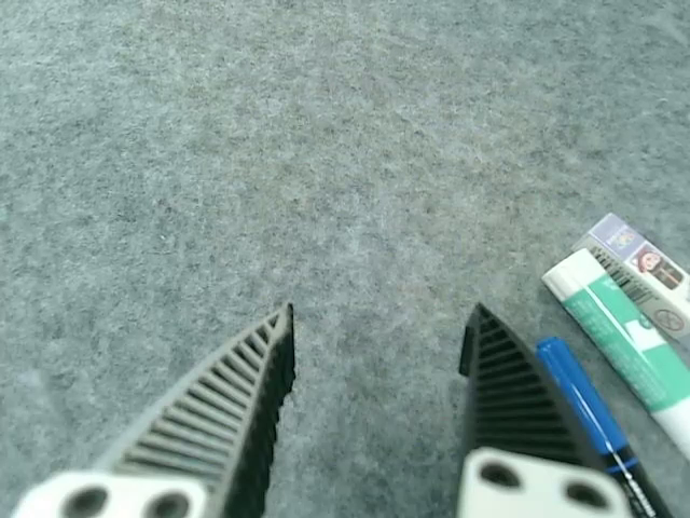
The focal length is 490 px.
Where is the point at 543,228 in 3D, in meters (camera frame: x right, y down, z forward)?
(0.079, -0.014, 0.194)

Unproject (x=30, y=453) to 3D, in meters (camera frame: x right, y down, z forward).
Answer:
(-0.101, 0.061, 0.157)

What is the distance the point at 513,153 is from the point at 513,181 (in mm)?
15

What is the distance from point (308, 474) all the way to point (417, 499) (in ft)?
0.114

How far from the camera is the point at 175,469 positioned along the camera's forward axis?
0.080 m

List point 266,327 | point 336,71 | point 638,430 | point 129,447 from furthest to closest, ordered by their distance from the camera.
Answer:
point 336,71 > point 638,430 > point 266,327 > point 129,447

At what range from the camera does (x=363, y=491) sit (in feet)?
0.501

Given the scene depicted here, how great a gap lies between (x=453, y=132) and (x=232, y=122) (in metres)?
0.100

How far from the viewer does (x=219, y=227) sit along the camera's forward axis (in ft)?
0.643

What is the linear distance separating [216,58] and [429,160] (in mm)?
118

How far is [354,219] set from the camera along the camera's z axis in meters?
0.196

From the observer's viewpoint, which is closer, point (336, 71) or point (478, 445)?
point (478, 445)

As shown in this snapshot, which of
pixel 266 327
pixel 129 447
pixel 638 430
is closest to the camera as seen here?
pixel 129 447

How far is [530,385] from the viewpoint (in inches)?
4.01

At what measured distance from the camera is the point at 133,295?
0.597 ft

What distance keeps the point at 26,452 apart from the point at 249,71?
0.600 ft

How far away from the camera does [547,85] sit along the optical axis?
229mm

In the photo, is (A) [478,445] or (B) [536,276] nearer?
(A) [478,445]

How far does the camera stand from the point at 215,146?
21.5 centimetres

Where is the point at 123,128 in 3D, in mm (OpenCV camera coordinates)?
(-98, -59, 216)

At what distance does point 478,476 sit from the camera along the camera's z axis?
7.7cm

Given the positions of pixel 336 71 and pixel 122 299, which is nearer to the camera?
pixel 122 299

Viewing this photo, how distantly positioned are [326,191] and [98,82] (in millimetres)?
122
